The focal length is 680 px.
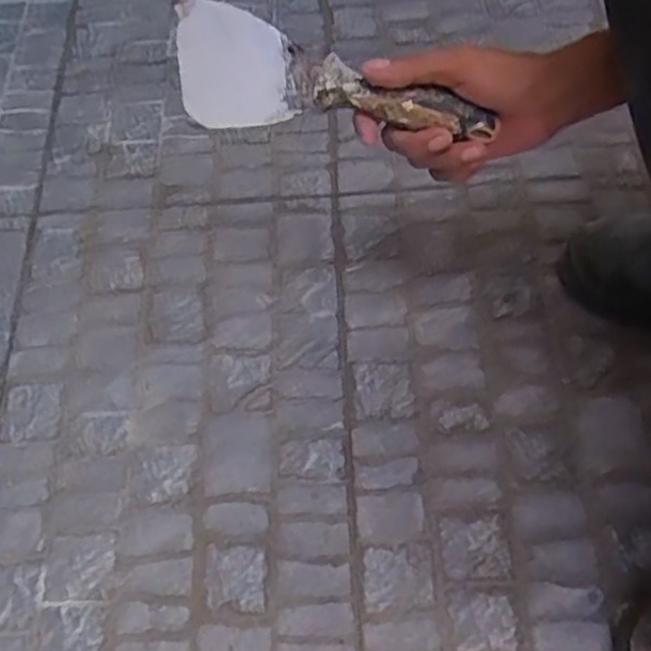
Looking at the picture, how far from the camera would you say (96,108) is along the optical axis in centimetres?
72.4

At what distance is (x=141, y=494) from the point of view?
54.1 centimetres

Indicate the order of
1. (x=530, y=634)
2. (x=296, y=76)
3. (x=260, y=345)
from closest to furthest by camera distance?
1. (x=296, y=76)
2. (x=530, y=634)
3. (x=260, y=345)

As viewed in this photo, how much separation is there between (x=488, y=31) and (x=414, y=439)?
47.5 cm

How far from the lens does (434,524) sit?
0.521 metres

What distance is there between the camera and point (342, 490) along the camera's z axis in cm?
53.2

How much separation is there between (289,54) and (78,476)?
1.193 feet

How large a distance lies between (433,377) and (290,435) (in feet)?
0.422

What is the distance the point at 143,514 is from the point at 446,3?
2.090 ft

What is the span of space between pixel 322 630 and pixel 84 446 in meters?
0.240

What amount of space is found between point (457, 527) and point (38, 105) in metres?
0.602

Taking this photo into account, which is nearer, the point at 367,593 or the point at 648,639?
the point at 648,639

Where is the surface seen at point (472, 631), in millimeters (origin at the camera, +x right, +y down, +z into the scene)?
(105, 218, 488)

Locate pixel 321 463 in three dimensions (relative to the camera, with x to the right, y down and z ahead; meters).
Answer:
(-0.003, 0.110, 0.543)

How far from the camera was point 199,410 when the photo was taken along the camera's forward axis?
570mm

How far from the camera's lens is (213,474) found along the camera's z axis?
1.785ft

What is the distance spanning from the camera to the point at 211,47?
428mm

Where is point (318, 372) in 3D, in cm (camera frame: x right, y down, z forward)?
(-0.6, 4.0, 57.9)

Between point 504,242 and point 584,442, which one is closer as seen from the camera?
point 584,442

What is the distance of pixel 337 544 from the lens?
1.693ft

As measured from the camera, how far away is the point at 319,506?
0.528 meters

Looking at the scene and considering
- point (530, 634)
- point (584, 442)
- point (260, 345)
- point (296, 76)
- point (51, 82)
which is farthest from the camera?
point (51, 82)
